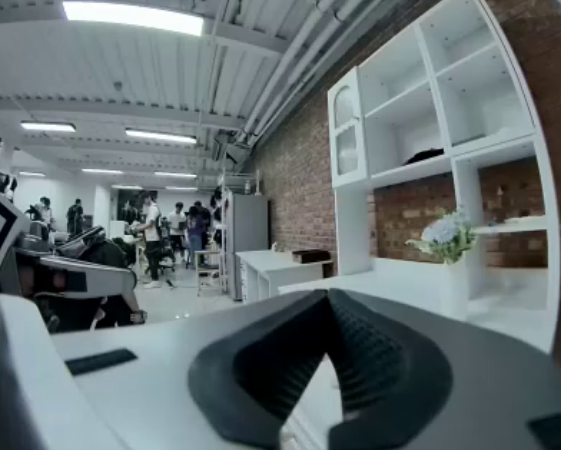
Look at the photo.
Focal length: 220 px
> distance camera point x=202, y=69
Approximately 215.2 cm
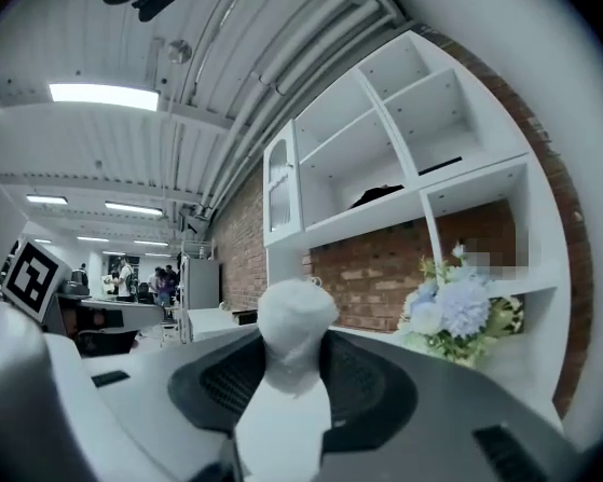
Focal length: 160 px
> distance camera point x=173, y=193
Approximately 246.1 cm
